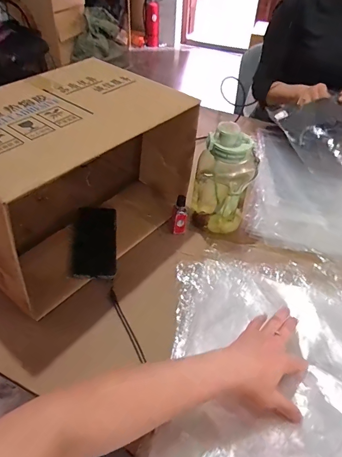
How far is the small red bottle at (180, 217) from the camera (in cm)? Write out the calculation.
Edge pixels: (182, 194), (178, 234)
Physical size ~ 7.8 cm
Size in pixels = sqrt((182 - 178)**2 + (234 - 194)**2) = 40 px
Focal length ~ 350 px
Distance from the camera = focal length * physical size / size in pixels = 350 * 7.8 / 40 = 68.2 cm
